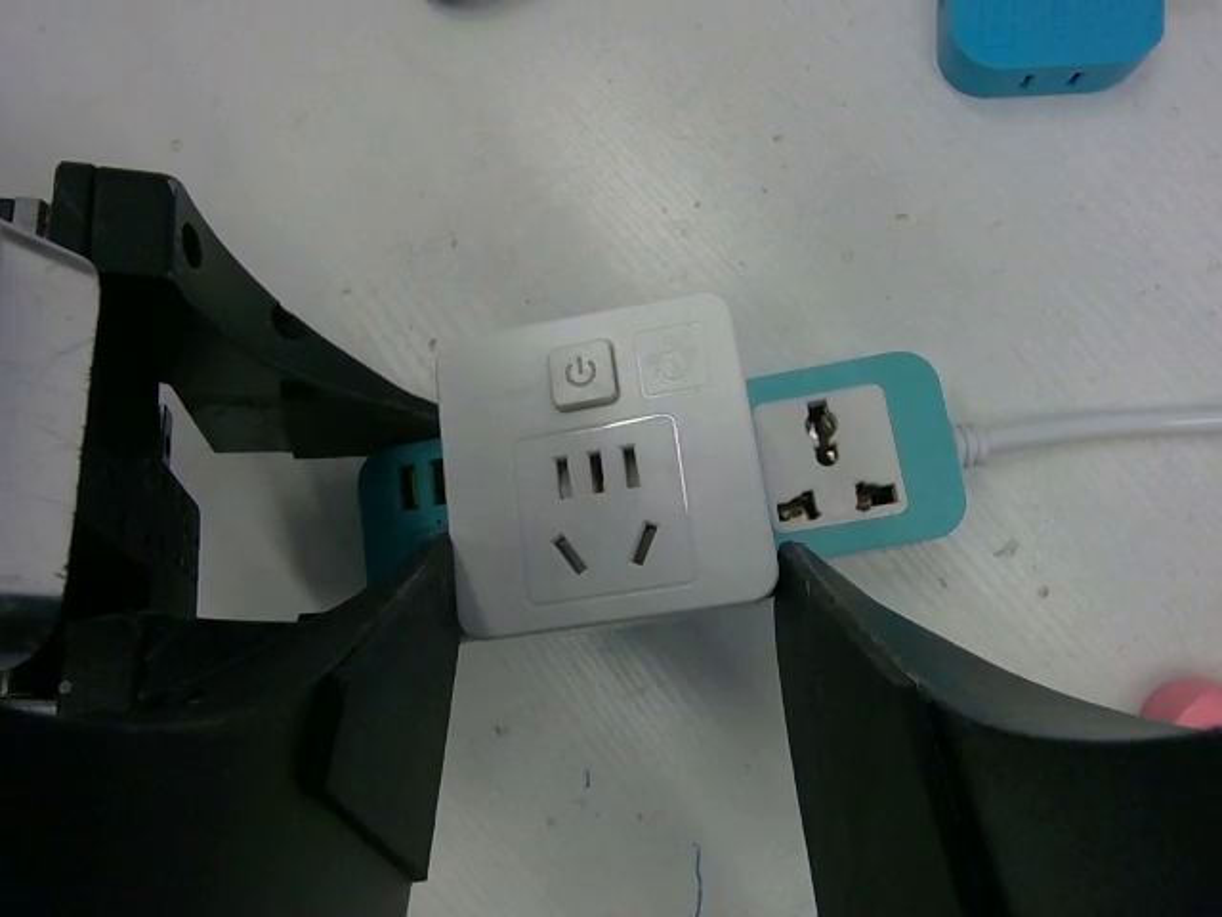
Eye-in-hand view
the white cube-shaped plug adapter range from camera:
5.4 in
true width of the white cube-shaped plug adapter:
2.3 in
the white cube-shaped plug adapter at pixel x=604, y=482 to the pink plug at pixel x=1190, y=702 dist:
7.0 in
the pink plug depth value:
7.8 in
